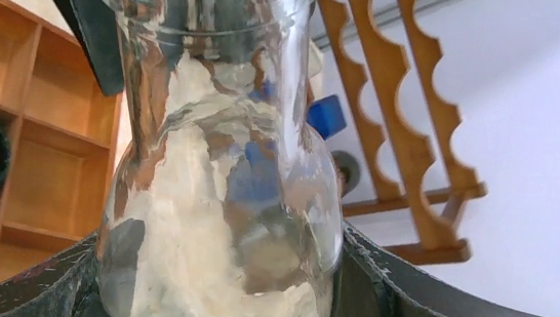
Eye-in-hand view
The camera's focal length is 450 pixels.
further back: the spot at pixel x=28, y=112 or the spot at pixel x=352, y=199 ... the spot at pixel x=352, y=199
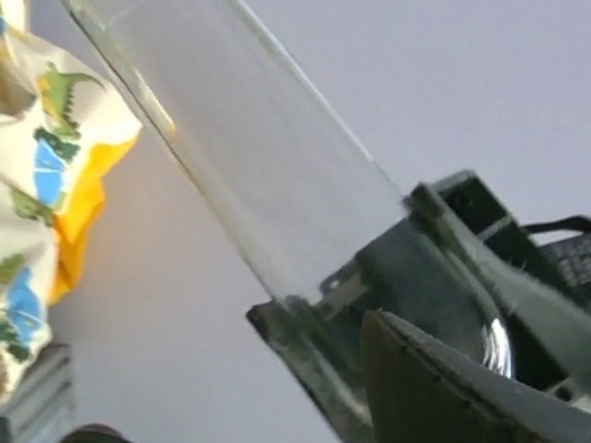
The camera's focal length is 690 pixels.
further back: the spot at pixel x=159, y=384 or the spot at pixel x=394, y=338 ... the spot at pixel x=159, y=384
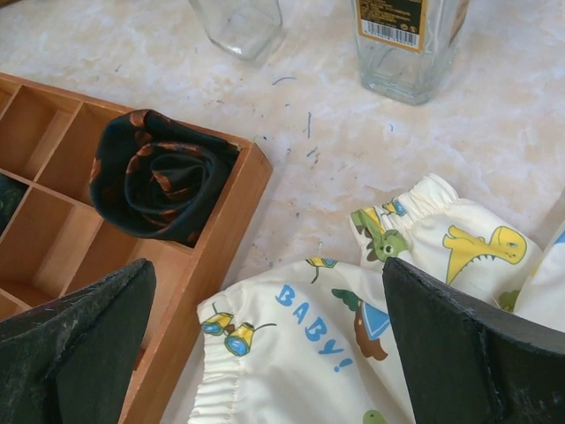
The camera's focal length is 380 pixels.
further back: the spot at pixel x=559, y=47 or the spot at pixel x=109, y=345 ... the spot at pixel x=559, y=47
